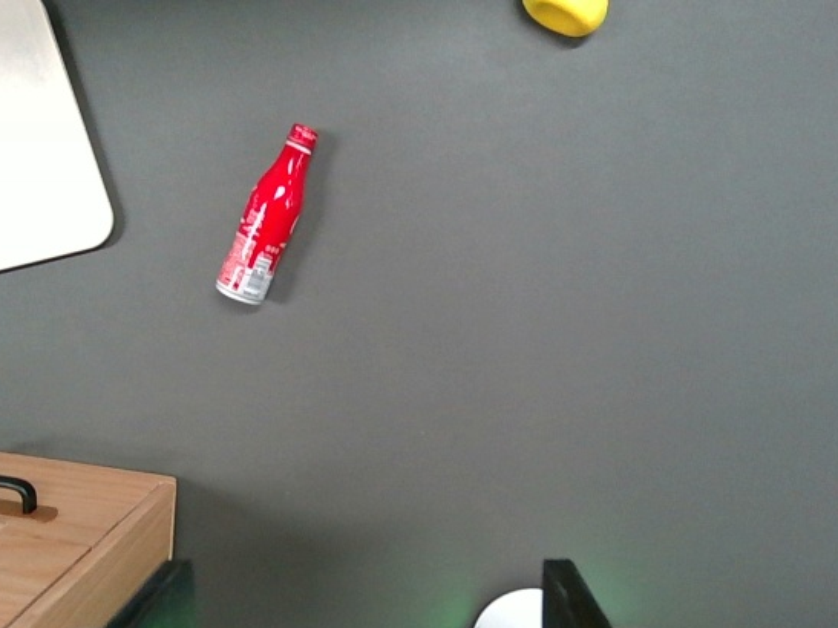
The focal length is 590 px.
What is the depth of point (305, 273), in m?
0.650
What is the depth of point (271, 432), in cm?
69.0
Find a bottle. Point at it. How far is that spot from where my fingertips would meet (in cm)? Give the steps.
Where the fingertips would meet: pixel (362, 571), depth ≈ 15.5 cm
Bottle: pixel (267, 222), depth ≈ 59.1 cm
Forward = object depth - fingertip depth = 59.1 - 15.5 = 43.6 cm
Right of the fingertips ≈ -12.2 cm
Down from the fingertips ≈ -20.0 cm
Straight-line distance = √(forward² + right² + down²) = √(43.6² + (-12.2)² + (-20.0)²) = 49.5 cm
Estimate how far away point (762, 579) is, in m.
0.738
